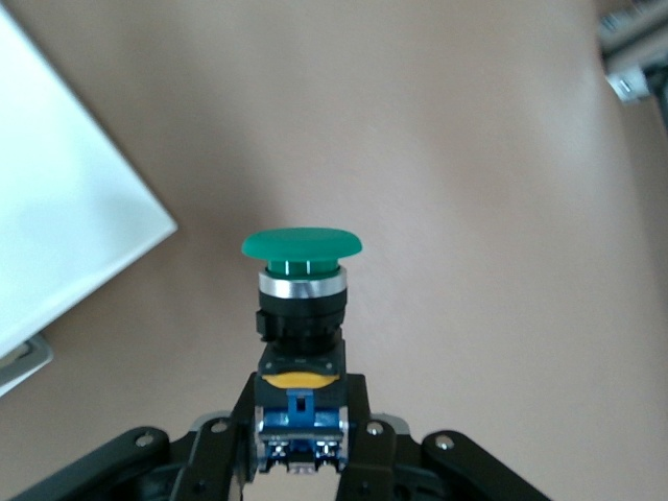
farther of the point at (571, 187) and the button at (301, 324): the point at (571, 187)
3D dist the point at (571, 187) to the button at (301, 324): 35.5cm
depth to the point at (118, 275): 34.8cm
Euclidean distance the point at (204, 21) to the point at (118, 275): 23.0cm
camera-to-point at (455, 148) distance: 36.9cm
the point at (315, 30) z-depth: 35.0cm
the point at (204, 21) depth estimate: 34.1cm
